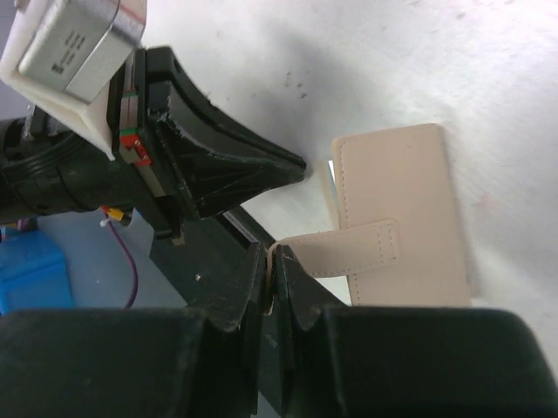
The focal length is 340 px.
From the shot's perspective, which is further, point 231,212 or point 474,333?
point 231,212

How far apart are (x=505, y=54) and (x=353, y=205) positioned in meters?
0.103

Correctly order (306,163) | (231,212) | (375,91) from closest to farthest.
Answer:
(375,91) < (306,163) < (231,212)

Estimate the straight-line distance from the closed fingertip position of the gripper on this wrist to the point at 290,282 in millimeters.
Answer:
52

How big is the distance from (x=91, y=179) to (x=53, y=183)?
1.9 cm

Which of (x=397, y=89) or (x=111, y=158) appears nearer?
(x=111, y=158)

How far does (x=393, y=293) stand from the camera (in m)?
0.165

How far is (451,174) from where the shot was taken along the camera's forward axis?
7.46 inches

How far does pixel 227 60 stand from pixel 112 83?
0.135 meters

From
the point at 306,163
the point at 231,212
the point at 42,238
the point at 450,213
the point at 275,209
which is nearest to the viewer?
the point at 450,213

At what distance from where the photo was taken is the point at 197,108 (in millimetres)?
185

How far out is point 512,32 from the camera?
0.158 m

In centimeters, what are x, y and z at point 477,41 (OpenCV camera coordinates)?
(9.8, -8.2, 16.7)

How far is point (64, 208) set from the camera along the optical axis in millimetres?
190

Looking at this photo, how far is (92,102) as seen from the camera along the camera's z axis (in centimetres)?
13.7

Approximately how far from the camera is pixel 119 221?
0.457 m

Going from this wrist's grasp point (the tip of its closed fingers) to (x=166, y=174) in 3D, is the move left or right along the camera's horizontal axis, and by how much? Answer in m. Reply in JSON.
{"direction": "left", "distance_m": 0.053}

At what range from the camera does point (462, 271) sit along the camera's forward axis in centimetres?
17.8

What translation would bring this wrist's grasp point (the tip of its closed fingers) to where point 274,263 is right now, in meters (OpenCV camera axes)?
(0.002, 0.003, -0.016)

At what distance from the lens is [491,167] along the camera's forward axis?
17.6cm

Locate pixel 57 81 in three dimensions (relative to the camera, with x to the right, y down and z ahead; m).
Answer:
(-0.078, -0.045, 0.120)

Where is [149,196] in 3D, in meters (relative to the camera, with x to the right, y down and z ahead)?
(-0.067, -0.006, 0.180)

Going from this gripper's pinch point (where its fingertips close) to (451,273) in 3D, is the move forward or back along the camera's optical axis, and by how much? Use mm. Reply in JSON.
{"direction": "forward", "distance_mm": 26}

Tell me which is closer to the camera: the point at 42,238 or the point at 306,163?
the point at 306,163

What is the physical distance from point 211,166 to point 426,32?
0.455 feet

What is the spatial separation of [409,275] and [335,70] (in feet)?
0.439

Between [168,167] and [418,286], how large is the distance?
0.139 meters
